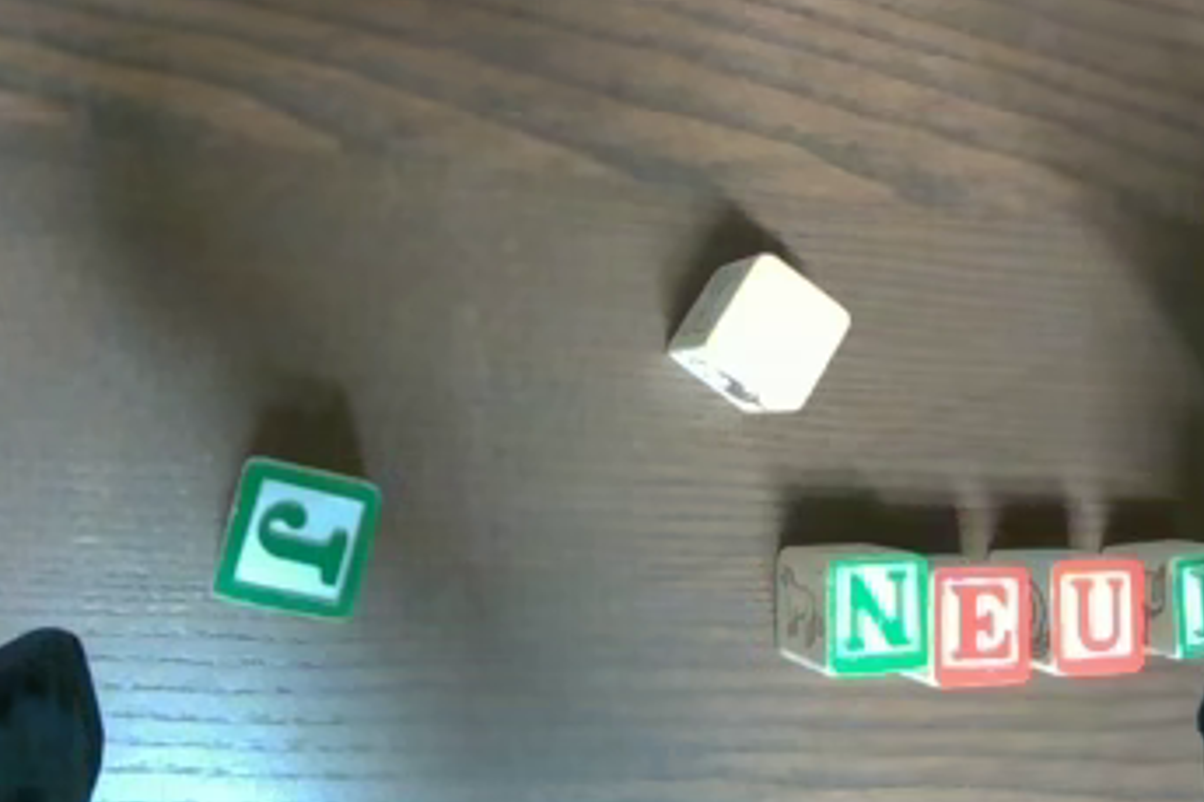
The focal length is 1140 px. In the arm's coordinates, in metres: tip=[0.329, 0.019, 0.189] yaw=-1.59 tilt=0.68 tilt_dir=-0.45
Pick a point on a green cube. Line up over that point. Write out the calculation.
Green cube: pixel (302, 520)
Spot straight below the gripper: (374, 542)
Gap right in the picture ≈ -0.019 m
Gap up in the picture ≈ 0.007 m
Picture right, in the arm's axes = (cos(yaw), sin(yaw)) = (cos(-1.59), sin(-1.59)) = (-0.019, -1.000)
Picture up, in the arm's axes = (-sin(yaw), cos(yaw)) = (1.000, -0.019)
Move = gap right × picture right + gap up × picture up = -0.019 × (-0.019, -1.000) + 0.007 × (1.000, -0.019) = (0.007, 0.019) m
New position = tip + move = (0.329, 0.019) + (0.007, 0.019) = (0.336, 0.038) m
Distance to move = √(0.007² + 0.019²) = 0.02025 m
Lined up already (within 0.02 m)? 0.02025 ≥ 0.02, so no
